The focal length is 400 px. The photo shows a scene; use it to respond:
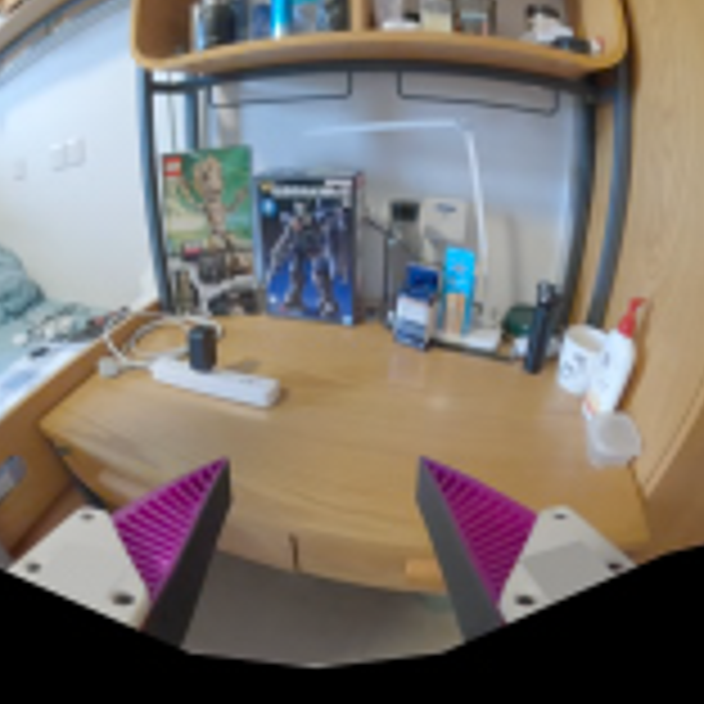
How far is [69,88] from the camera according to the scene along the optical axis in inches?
30.59

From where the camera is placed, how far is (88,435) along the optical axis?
19.21 inches

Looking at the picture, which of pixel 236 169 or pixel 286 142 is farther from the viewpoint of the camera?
pixel 286 142

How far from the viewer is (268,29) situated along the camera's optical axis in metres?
0.472

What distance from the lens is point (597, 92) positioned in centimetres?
48.0

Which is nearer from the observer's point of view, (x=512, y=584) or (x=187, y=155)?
(x=512, y=584)

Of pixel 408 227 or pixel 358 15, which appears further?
pixel 408 227

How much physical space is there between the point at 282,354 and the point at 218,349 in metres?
0.124

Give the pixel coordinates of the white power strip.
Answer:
(209,376)

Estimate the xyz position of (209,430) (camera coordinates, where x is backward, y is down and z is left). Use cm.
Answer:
(-53.0, 11.6, 19.9)

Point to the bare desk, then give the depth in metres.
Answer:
(345,440), 0.532 metres

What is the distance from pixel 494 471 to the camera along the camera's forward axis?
1.566 ft

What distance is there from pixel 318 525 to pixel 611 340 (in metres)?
0.475

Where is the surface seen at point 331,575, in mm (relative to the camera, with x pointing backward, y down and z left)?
(-461, 298, 20)

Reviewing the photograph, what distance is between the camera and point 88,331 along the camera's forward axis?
101.5cm

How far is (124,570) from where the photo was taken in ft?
0.235

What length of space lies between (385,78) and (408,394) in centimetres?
63.5

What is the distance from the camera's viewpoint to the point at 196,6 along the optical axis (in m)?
0.471

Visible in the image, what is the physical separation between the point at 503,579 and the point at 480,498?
42 millimetres
